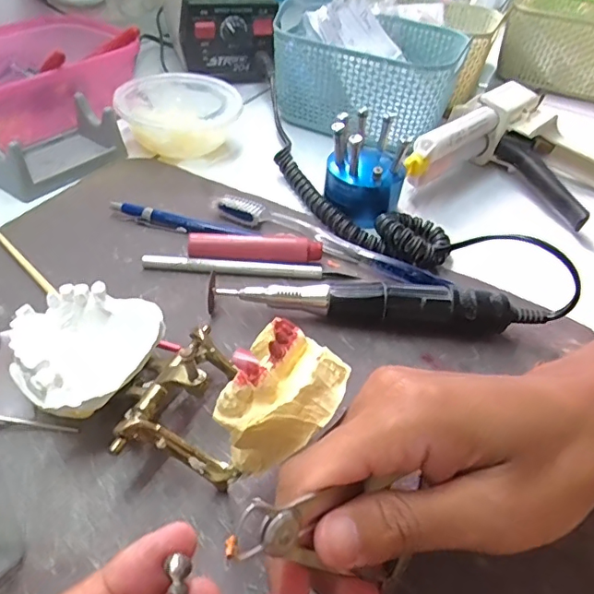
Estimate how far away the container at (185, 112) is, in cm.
45.9
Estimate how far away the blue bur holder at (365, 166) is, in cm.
38.0
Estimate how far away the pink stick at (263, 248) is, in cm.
34.0
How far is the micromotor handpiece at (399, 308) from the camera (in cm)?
30.5
